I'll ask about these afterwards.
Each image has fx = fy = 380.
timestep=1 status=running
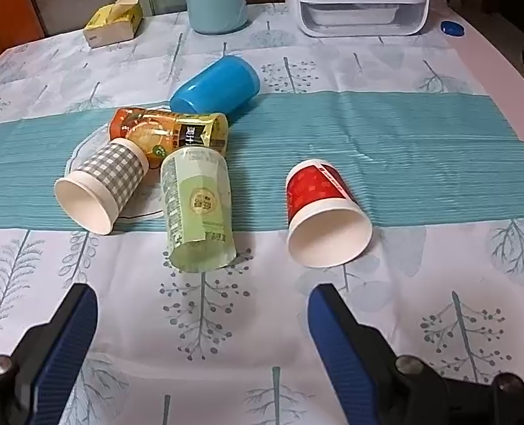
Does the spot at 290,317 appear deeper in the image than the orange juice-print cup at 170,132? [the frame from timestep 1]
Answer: No.
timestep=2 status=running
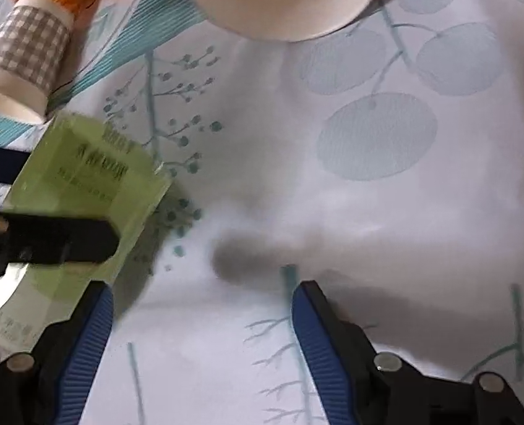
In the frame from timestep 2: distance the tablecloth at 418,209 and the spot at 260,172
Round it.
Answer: About 0.06 meters.
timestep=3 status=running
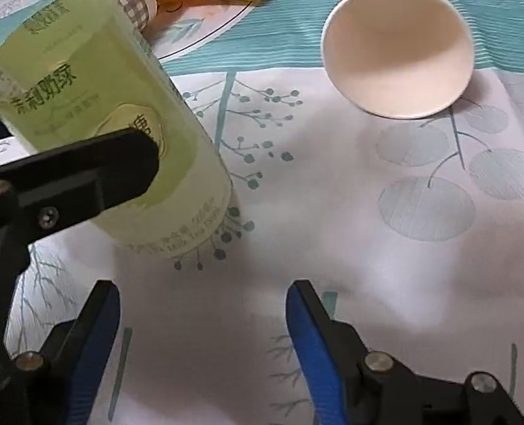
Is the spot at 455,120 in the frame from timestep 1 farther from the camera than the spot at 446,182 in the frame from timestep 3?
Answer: Yes.
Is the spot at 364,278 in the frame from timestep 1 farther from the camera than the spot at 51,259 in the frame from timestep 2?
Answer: Yes.
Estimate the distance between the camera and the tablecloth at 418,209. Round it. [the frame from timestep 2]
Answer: About 0.12 meters.
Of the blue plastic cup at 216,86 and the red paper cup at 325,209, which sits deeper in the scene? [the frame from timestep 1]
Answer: The blue plastic cup.
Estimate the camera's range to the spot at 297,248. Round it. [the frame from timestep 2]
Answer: About 0.14 meters.
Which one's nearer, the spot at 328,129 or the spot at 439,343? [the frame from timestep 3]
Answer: The spot at 439,343.
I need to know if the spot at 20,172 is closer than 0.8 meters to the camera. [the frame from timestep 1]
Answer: Yes.
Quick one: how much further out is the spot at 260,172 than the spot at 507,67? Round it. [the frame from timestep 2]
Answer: About 0.04 meters.
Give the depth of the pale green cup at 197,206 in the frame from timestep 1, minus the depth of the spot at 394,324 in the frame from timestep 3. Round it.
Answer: 0.17 meters.
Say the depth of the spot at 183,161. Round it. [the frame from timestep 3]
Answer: About 0.13 meters.
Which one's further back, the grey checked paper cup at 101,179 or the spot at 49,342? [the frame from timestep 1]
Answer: The grey checked paper cup at 101,179.
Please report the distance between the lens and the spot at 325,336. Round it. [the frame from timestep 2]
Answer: About 0.09 meters.
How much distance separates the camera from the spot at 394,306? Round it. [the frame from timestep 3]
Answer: About 0.14 meters.
